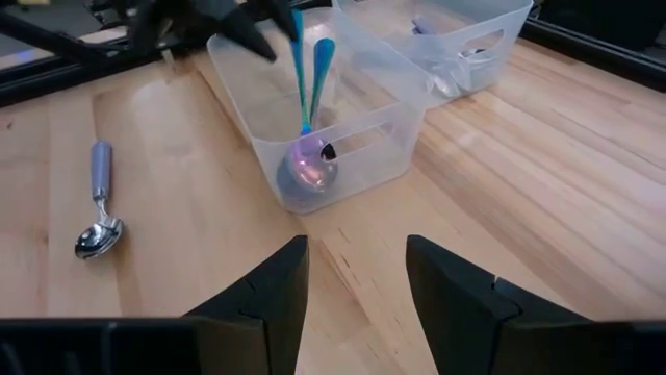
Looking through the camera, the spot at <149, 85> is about 43.7 centimeters away.
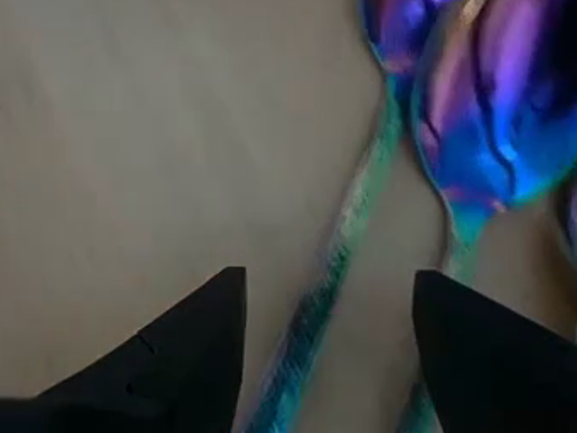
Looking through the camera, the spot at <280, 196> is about 12.5 centimeters away.
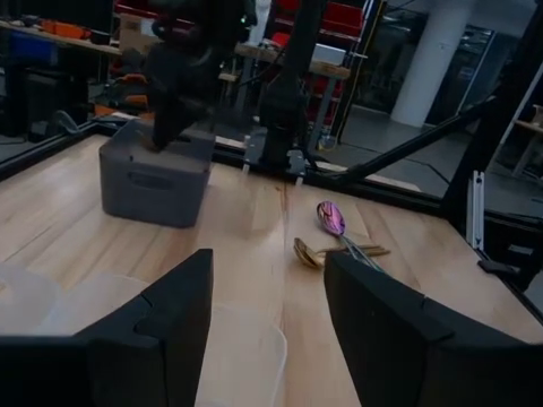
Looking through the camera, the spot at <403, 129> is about 516.2 centimeters away.
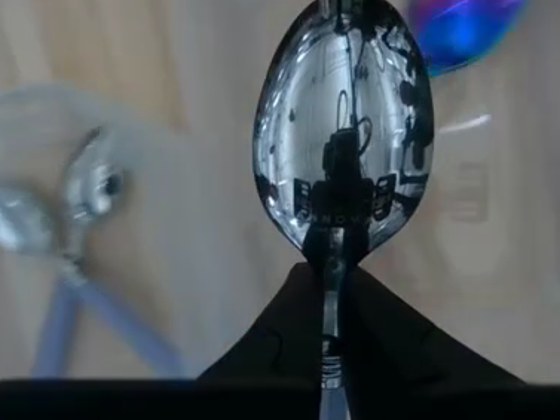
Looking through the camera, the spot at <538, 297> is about 21.5 centimeters away.
